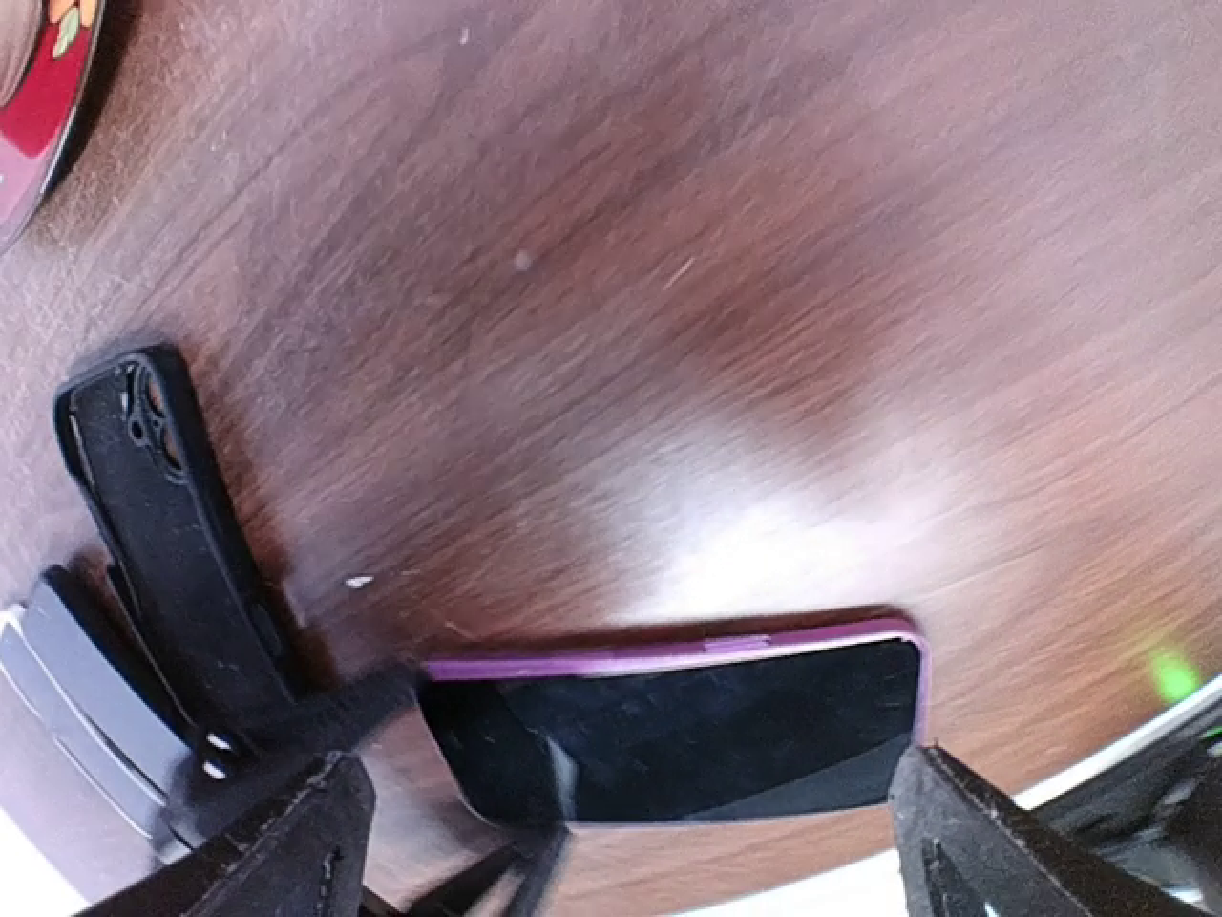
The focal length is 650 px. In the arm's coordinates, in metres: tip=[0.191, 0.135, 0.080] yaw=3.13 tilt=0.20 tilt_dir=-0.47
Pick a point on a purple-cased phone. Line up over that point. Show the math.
Purple-cased phone: pixel (652, 658)
Going straight down, the gripper lands at: (681, 575)
Gap right in the image ≈ -0.008 m
Gap up in the image ≈ -0.026 m
Image right, in the arm's axes = (cos(yaw), sin(yaw)) = (cos(3.13), sin(3.13)) = (-1.000, 0.012)
Image up, in the arm's axes = (-sin(yaw), cos(yaw)) = (-0.012, -1.000)
Move = gap right * image right + gap up * image up = -0.008 * (-1.000, 0.012) + (-0.026) * (-0.012, -1.000) = (0.008, 0.026) m
Target = tip + move = (0.191, 0.135) + (0.008, 0.026) = (0.199, 0.161) m
Length of the move = sqrt(0.008^2 + 0.026^2) = 0.027 m
Already lined up (within 0.02 m)? 0.027 >= 0.02, so no
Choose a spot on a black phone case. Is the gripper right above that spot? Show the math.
Black phone case: pixel (128, 421)
Going straight down, the gripper lands at: (681, 575)
Gap right in the image ≈ -0.181 m
Gap up in the image ≈ 0.039 m
Image right, in the arm's axes = (cos(yaw), sin(yaw)) = (cos(3.13), sin(3.13)) = (-1.000, 0.012)
Image up, in the arm's axes = (-sin(yaw), cos(yaw)) = (-0.012, -1.000)
Move = gap right * image right + gap up * image up = -0.181 * (-1.000, 0.012) + 0.039 * (-0.012, -1.000) = (0.181, -0.041) m
Target = tip + move = (0.191, 0.135) + (0.181, -0.041) = (0.372, 0.094) m
Length of the move = sqrt(0.181^2 + (-0.041)^2) = 0.186 m
Lined up (within 0.02 m)? 0.186 >= 0.02, so no
